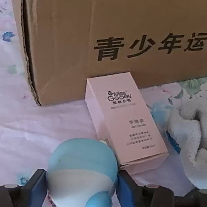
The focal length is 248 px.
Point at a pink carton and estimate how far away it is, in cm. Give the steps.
Position in the image: (125, 122)
Edges: (96, 134), (149, 109)
Span in the image = sqrt((149 - 96)^2 + (134 - 109)^2) = 59 px
Real span ≈ 4.5 cm
Distance from the camera = focal length * real span / span in the image = 248 * 4.5 / 59 = 18.9 cm
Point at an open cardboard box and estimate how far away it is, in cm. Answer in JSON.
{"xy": [151, 25], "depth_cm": 16.8}
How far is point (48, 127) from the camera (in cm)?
20.3
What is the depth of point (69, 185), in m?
0.127
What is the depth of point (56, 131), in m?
0.201
